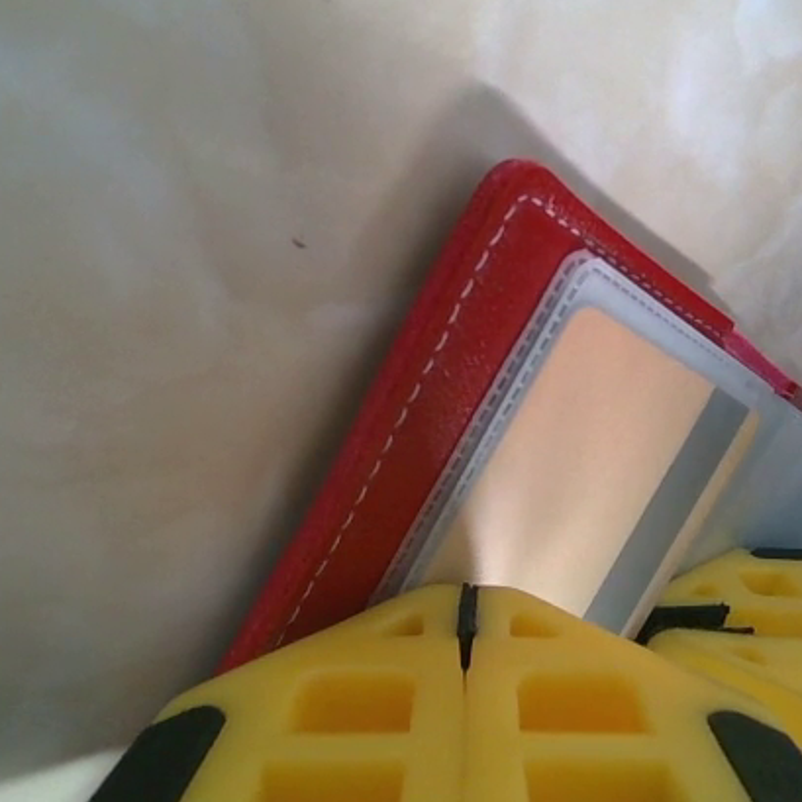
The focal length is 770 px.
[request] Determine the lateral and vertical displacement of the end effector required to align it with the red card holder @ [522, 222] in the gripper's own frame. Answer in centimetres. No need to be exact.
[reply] Right: 1 cm and up: 5 cm
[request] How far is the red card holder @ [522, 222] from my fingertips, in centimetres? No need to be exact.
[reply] Approx. 5 cm
